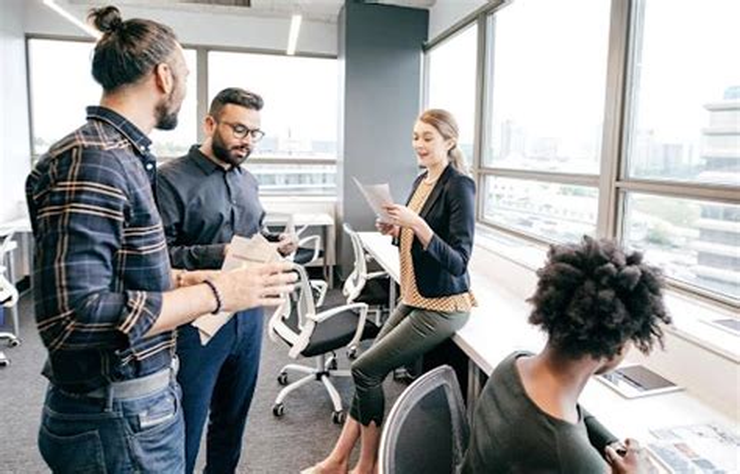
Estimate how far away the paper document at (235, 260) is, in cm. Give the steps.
Edge pixels: (266, 238), (191, 324)
Actual size ≈ 27.2 cm
Size in the image = √((266 - 191)² + (324 - 238)²) = 114 px
Focal length ≈ 530 px
Depth = focal length · actual size / size in the image = 530 · 27.2 / 114 = 126.5 cm
